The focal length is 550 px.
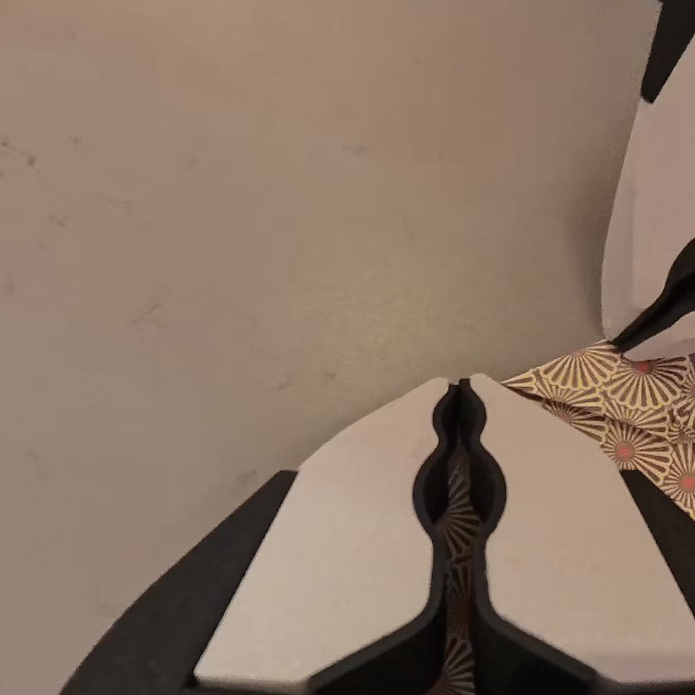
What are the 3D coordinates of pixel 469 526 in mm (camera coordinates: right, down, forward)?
(31, 46, 131)

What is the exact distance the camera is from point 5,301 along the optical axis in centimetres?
18.6

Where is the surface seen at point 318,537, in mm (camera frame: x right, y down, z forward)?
(-4, 29, 81)

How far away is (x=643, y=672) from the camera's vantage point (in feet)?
0.173

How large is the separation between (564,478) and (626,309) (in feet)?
0.180

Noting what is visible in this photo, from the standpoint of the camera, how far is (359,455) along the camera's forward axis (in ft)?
0.326

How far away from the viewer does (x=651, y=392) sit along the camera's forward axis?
0.422 feet

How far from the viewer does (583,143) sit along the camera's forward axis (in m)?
0.156

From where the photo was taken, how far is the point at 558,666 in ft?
0.184

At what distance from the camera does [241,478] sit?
151mm

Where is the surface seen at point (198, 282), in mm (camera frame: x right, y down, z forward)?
(-40, -16, 173)

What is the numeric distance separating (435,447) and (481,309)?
0.063 meters

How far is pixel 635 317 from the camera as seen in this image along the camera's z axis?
0.120 metres

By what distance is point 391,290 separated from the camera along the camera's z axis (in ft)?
0.516

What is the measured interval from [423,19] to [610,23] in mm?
56
